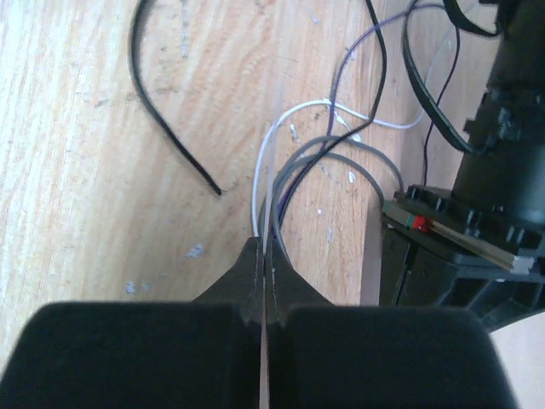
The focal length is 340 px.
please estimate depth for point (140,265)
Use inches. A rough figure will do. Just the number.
5
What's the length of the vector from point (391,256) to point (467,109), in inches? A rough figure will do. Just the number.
8
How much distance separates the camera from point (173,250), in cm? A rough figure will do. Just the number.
14
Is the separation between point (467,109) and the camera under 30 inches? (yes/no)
yes
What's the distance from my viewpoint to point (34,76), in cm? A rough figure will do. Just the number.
11
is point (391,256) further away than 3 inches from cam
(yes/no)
yes
